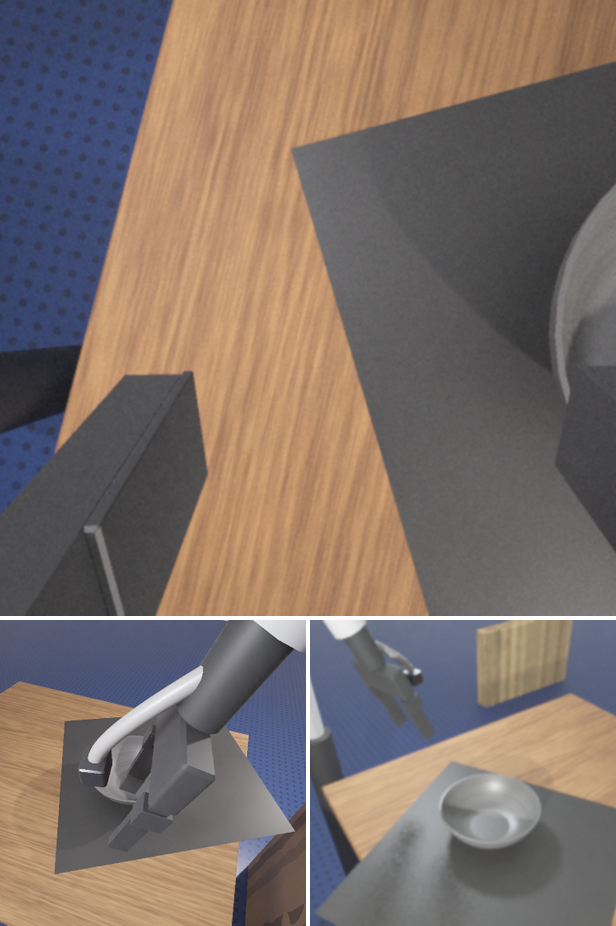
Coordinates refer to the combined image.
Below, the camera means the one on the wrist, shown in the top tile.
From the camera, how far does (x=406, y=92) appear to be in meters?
0.25

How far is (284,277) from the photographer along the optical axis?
0.25m

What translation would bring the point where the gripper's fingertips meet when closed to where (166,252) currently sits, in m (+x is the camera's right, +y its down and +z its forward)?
(-0.094, -0.053, 0.166)

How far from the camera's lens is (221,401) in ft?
0.81

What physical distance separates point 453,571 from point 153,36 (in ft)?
4.00

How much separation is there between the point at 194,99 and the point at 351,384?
184 mm

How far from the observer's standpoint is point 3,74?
1066mm

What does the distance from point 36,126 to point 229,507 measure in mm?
1131

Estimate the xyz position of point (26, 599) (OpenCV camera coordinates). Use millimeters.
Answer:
(-25, 27, 42)

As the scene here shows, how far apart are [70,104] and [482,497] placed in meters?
1.20

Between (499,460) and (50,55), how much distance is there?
1276 mm

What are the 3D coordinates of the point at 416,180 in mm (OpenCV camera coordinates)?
(63, -74, 245)

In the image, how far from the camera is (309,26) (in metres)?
0.25

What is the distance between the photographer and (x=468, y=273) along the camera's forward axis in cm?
24.2

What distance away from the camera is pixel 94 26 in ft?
3.48

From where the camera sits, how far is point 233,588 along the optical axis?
0.24 meters

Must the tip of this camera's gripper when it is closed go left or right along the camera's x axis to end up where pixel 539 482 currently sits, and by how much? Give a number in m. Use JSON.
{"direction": "right", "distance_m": 0.118}

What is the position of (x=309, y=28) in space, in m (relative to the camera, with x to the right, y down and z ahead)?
(0.002, -0.162, 0.251)

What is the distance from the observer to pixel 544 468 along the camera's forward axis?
9.34 inches

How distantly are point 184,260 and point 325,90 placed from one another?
0.13 meters
